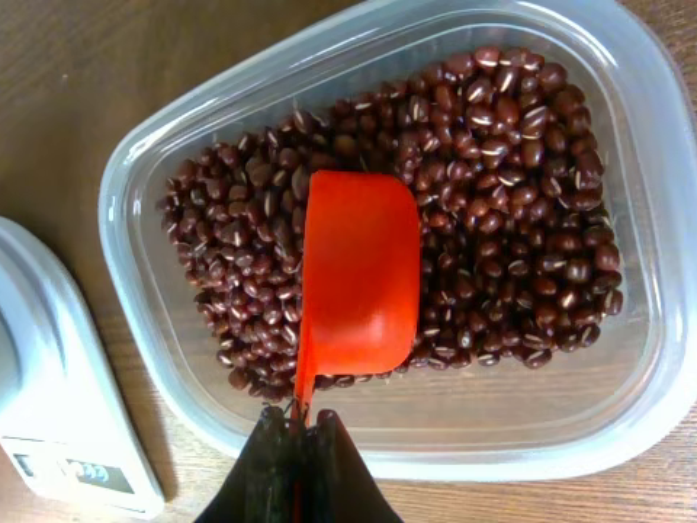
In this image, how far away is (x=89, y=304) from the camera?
0.943 ft

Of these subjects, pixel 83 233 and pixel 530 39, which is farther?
pixel 83 233

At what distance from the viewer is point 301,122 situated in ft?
0.470

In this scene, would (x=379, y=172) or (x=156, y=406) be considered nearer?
(x=379, y=172)

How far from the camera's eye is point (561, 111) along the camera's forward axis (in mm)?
121

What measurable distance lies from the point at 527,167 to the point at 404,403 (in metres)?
0.123

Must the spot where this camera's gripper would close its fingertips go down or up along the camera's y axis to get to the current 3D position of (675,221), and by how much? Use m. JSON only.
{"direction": "up", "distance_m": 0.042}

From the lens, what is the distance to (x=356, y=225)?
11.5 cm

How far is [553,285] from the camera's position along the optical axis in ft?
0.449

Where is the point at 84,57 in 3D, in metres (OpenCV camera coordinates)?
(-0.138, -0.107, 0.234)

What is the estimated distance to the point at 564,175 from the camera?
0.128 m

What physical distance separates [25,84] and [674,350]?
322mm

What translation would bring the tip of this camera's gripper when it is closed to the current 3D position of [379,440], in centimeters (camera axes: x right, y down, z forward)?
(2.3, 5.1, 13.2)

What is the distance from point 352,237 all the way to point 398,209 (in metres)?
0.015

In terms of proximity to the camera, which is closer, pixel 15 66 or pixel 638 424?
pixel 638 424

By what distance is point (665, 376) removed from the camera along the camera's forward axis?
0.100 metres

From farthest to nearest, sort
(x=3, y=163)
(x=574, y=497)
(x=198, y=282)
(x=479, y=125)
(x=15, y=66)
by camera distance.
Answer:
(x=3, y=163), (x=15, y=66), (x=574, y=497), (x=198, y=282), (x=479, y=125)

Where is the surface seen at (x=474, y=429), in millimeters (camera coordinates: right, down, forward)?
(53, 71, 205)

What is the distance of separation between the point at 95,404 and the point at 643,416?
0.285 m

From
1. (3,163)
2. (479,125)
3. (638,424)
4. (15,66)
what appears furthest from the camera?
(3,163)

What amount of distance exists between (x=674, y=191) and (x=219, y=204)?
0.122 metres

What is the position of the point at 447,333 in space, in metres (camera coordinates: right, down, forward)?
(0.031, 0.023, 0.154)

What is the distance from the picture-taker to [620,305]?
5.13 inches

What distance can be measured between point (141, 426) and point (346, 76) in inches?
10.83

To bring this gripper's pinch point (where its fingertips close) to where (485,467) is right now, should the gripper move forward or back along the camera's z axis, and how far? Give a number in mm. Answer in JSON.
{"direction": "forward", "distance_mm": 28}

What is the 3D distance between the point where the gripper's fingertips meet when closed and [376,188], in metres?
0.062

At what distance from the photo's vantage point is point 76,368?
0.895 feet
